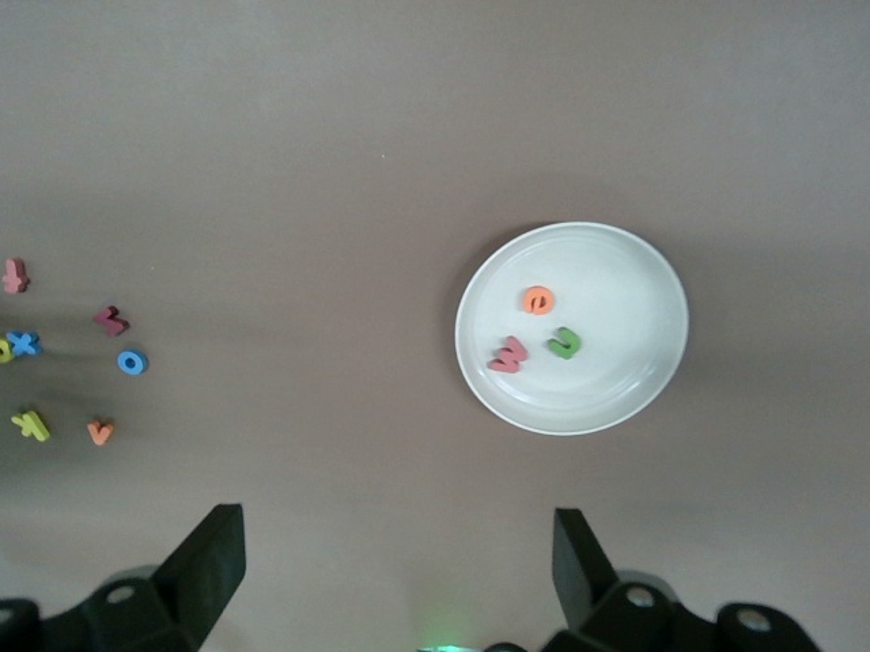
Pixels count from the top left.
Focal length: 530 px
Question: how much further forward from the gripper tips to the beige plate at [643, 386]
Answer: 0.309 m

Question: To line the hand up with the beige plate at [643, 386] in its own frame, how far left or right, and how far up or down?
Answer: right: 0.200 m, down: 0.029 m

